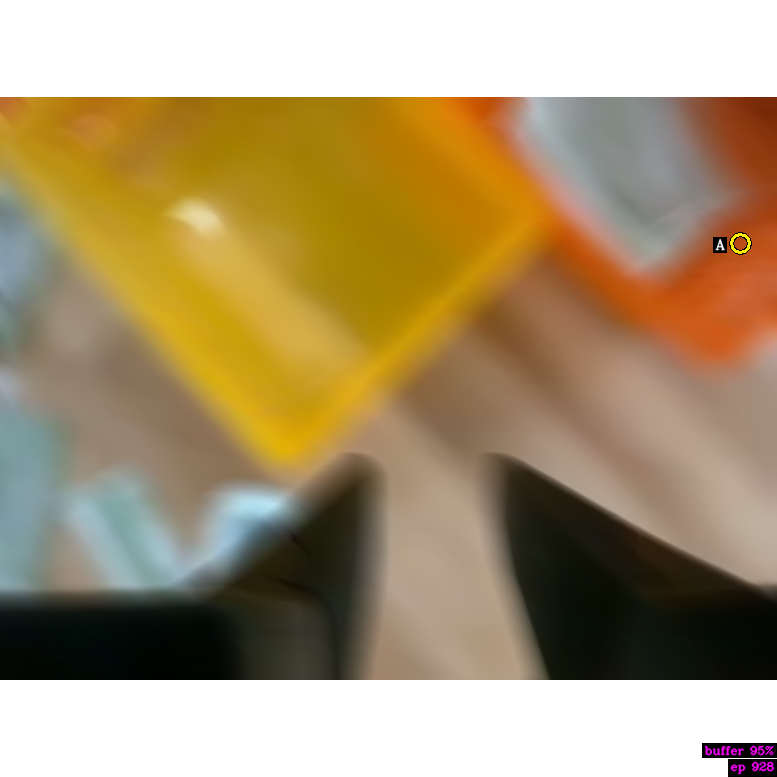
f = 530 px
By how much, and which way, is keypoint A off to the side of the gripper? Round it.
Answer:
Right by 0.12m
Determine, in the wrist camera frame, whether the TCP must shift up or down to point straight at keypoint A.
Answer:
Up
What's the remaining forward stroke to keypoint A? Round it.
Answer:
0.11m
